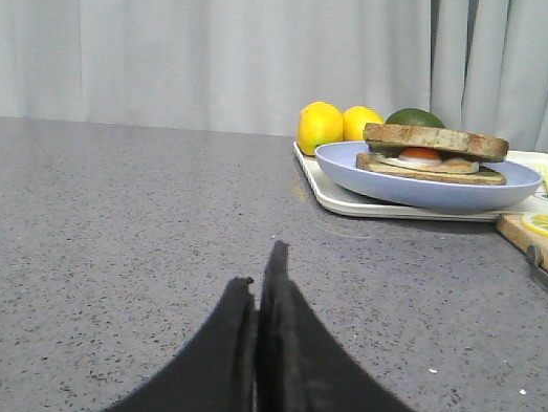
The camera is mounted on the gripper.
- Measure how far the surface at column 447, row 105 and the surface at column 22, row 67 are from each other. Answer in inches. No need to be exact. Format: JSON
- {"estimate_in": 25}
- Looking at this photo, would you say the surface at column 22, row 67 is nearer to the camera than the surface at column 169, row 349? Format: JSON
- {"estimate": false}
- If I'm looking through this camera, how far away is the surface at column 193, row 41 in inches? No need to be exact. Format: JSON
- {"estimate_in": 29}
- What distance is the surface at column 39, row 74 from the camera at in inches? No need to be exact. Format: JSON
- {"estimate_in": 29}
